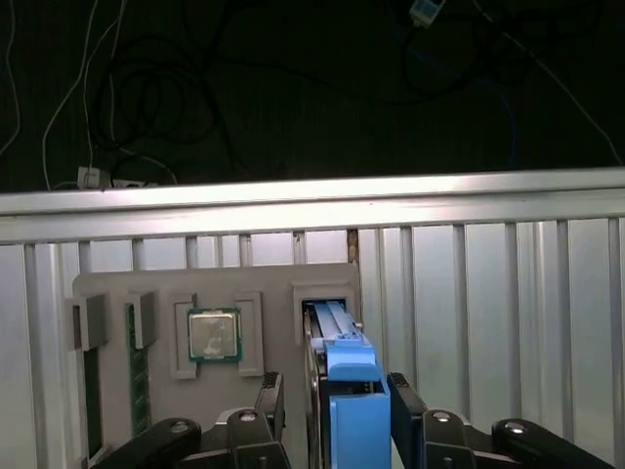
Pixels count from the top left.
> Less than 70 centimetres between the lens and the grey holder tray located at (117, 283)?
yes
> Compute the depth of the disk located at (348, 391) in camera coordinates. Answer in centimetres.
around 13.1 centimetres
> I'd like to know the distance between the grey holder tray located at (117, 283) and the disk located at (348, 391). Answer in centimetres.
around 20.7 centimetres
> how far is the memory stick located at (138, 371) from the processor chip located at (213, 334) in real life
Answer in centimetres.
around 5.5 centimetres
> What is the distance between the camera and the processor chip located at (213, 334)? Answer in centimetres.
around 26.3 centimetres
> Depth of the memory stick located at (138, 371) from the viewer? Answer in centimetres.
around 25.8 centimetres
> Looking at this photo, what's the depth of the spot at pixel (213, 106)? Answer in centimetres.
around 109.1 centimetres
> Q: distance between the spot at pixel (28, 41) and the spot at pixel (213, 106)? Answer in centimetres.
around 57.7 centimetres
